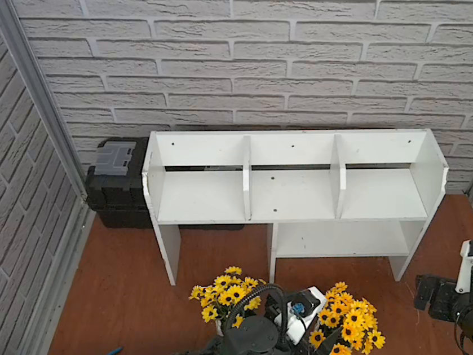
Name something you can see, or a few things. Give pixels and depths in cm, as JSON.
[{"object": "black grey toolbox", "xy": [114, 185], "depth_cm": 102.6}, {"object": "white wooden shelf unit", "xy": [323, 191], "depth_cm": 89.4}]
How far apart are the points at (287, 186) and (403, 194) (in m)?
0.252
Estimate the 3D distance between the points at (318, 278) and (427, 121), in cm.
51.4
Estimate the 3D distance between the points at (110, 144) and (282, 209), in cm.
54.6
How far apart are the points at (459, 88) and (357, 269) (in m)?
0.517
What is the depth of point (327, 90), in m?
1.031
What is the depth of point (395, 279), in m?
1.028
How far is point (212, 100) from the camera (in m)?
1.050
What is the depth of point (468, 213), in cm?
121.3
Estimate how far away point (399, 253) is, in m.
0.955
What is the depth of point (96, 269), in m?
1.068
